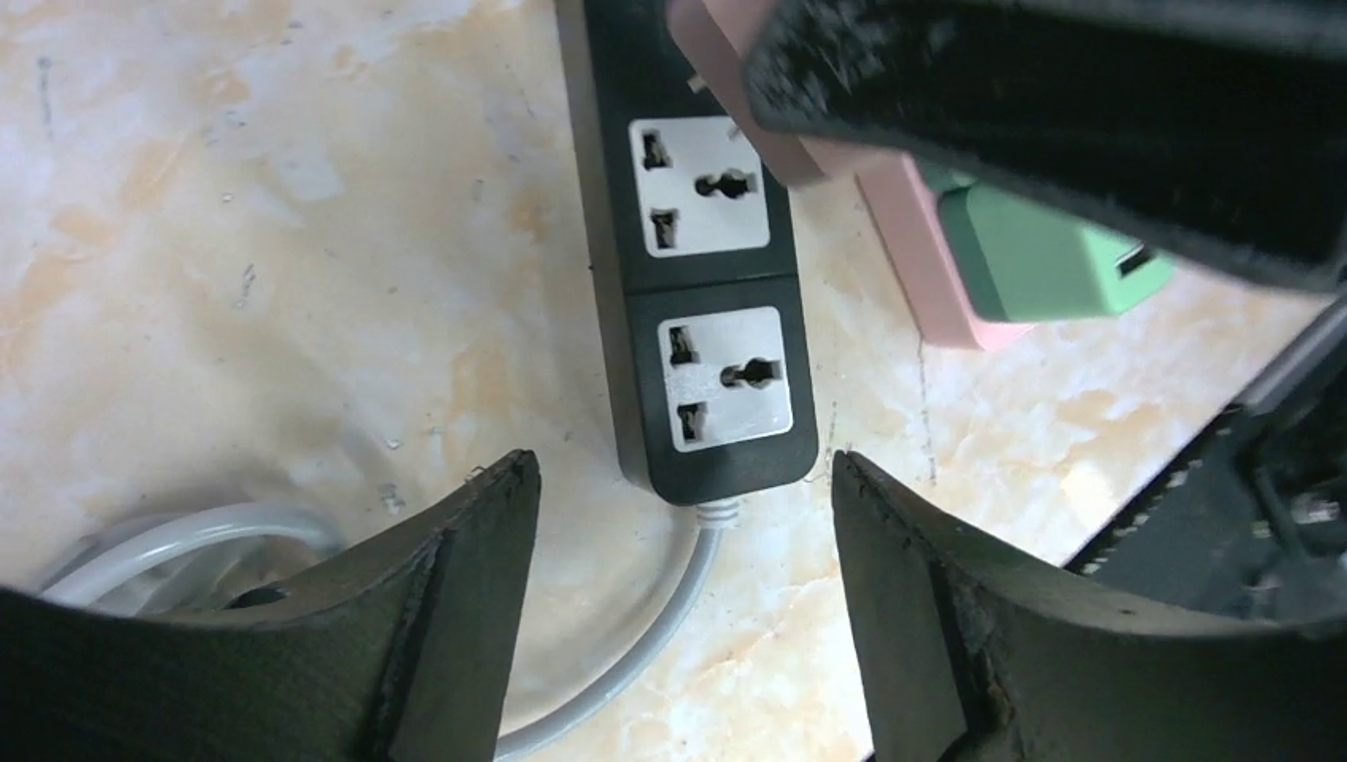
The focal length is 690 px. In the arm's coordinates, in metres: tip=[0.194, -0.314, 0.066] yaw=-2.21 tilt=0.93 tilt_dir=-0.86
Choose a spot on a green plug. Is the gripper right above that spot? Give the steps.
Green plug: at (1050, 269)
Spot straight below the gripper: (657, 460)
Offset right in the image ≈ 0.094 m
Offset up in the image ≈ 0.048 m
Image right, in the arm's axes = (cos(yaw), sin(yaw)) = (cos(-2.21), sin(-2.21)) = (-0.597, -0.803)
Image up, in the arm's axes = (-sin(yaw), cos(yaw)) = (0.803, -0.597)
Move = offset right * image right + offset up * image up = 0.094 * (-0.597, -0.803) + 0.048 * (0.803, -0.597) = (-0.018, -0.104) m
Target = tip + move = (0.194, -0.314) + (-0.018, -0.104) = (0.176, -0.418) m
Length of the move = sqrt((-0.018)^2 + (-0.104)^2) = 0.106 m
Lined up (within 0.02 m)? 0.106 >= 0.02, so no
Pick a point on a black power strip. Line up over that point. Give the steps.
Black power strip: at (717, 440)
Spot straight below the gripper: (657, 460)
Offset right in the image ≈ 0.016 m
Offset up in the image ≈ 0.005 m
Image right, in the arm's axes = (cos(yaw), sin(yaw)) = (cos(-2.21), sin(-2.21)) = (-0.597, -0.803)
Image up, in the arm's axes = (-sin(yaw), cos(yaw)) = (0.803, -0.597)
Move = offset right * image right + offset up * image up = 0.016 * (-0.597, -0.803) + 0.005 * (0.803, -0.597) = (-0.006, -0.016) m
Target = tip + move = (0.194, -0.314) + (-0.006, -0.016) = (0.188, -0.330) m
Length of the move = sqrt((-0.006)^2 + (-0.016)^2) = 0.017 m
Already lined up (within 0.02 m)? 0.017 < 0.02, so yes
